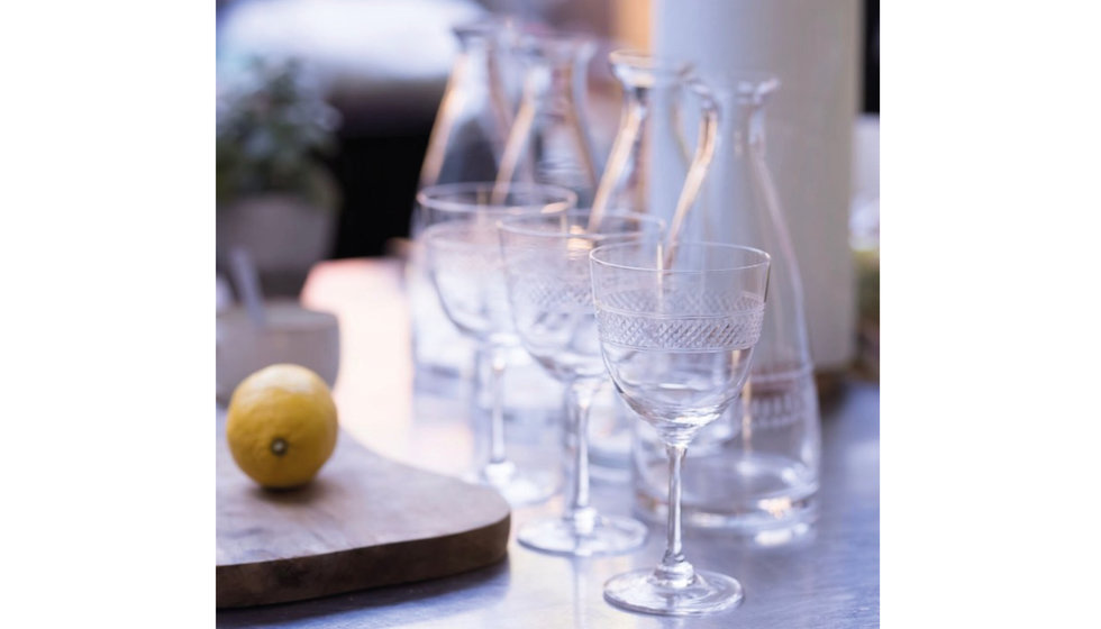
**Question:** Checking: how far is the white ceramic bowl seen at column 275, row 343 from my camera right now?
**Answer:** 53.2 inches

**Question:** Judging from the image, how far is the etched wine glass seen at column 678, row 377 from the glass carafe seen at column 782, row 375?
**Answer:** 6.9 inches

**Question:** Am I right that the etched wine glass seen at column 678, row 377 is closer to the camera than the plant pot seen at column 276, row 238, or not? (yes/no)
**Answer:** Yes

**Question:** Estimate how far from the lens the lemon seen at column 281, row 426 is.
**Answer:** 45.4 inches

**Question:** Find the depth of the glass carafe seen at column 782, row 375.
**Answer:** 47.0 inches

